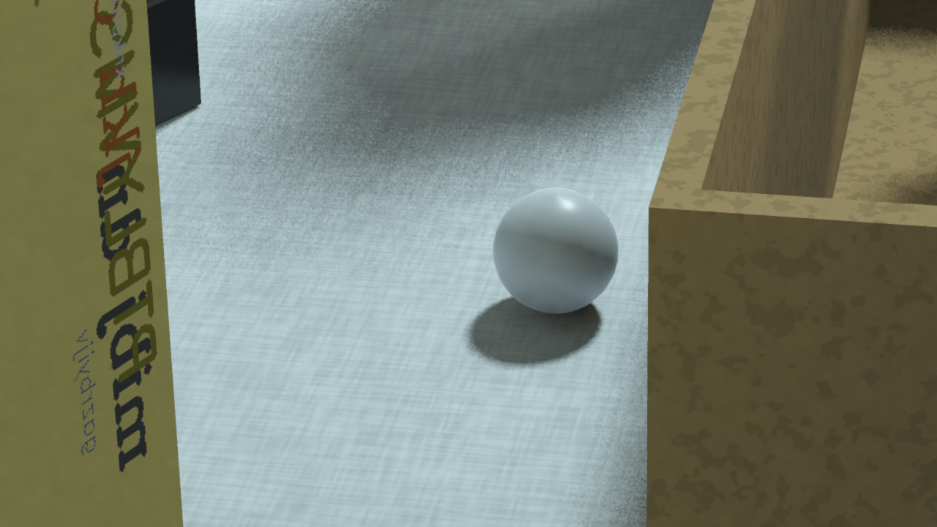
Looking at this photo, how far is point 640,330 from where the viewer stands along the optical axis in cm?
67.2

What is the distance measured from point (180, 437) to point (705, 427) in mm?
191

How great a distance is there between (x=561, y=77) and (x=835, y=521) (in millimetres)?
319

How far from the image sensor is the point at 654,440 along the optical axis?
1.550 feet

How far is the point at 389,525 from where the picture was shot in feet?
1.999

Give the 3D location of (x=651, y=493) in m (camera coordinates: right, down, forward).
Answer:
(0.026, 0.033, 0.477)

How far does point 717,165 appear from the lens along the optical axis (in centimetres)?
47.8

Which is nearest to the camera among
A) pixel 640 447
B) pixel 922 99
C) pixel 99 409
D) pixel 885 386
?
pixel 99 409

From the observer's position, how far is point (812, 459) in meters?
0.469

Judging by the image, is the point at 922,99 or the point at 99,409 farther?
the point at 922,99

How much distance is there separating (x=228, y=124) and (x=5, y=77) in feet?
1.384

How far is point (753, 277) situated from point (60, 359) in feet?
0.422

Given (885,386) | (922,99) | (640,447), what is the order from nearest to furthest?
(885,386)
(640,447)
(922,99)

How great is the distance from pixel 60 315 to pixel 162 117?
40.6 centimetres

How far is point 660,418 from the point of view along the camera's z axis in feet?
1.544

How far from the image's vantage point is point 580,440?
0.635 metres

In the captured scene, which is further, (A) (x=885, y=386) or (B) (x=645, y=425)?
(B) (x=645, y=425)

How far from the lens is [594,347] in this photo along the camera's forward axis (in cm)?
66.6

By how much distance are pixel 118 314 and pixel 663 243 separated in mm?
112

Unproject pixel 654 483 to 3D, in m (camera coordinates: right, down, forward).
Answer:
(0.026, 0.031, 0.476)

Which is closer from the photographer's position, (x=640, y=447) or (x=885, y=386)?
(x=885, y=386)

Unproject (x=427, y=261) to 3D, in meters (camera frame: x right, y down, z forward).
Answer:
(-0.009, 0.000, 0.700)

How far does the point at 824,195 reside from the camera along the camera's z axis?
692 mm
